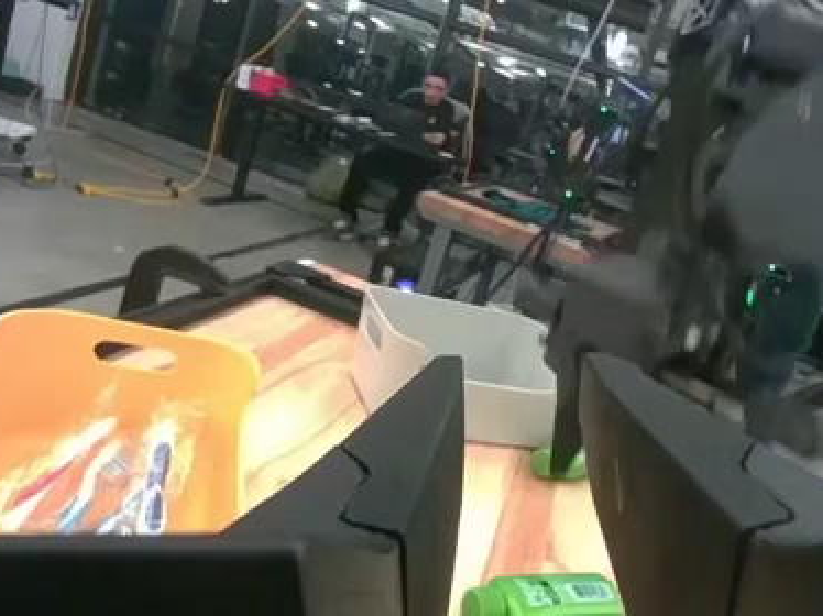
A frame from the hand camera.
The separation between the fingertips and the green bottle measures 34.9 centimeters.
